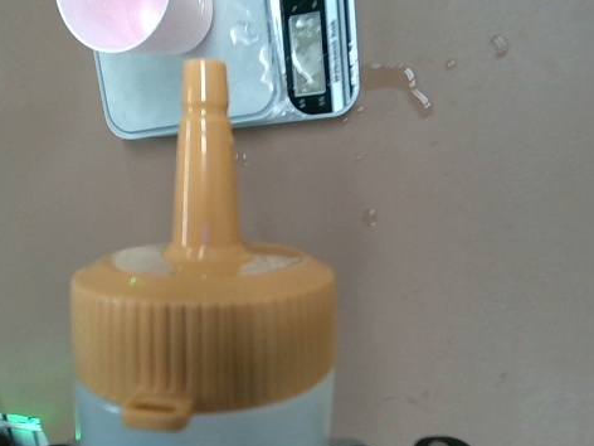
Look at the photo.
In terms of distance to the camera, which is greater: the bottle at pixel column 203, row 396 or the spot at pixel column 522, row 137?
The spot at pixel column 522, row 137
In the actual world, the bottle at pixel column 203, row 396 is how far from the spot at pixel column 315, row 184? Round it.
32 centimeters
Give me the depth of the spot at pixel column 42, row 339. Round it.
49 centimeters
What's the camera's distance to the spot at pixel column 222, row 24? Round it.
34 centimeters
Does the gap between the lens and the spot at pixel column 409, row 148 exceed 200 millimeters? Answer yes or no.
Yes
